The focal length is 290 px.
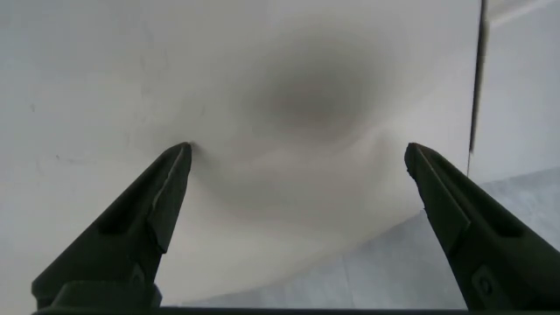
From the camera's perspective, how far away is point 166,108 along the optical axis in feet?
0.405

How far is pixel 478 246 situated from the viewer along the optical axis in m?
0.080
